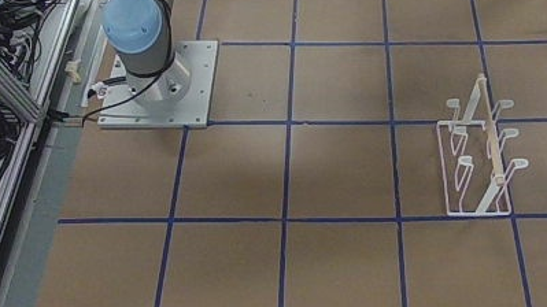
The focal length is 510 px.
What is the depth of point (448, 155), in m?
1.121
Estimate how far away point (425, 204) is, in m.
1.078
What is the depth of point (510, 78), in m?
1.236
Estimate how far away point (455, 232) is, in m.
1.044
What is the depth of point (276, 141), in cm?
115.1
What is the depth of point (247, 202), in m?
1.084
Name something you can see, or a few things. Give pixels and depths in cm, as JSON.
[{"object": "white wire cup rack", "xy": [476, 173], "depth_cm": 111.1}]
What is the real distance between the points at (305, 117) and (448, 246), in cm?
43.6
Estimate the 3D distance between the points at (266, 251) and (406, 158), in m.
0.367
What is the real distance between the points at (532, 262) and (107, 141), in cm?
95.7
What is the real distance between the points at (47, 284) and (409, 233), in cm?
72.8
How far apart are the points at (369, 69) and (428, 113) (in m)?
0.188
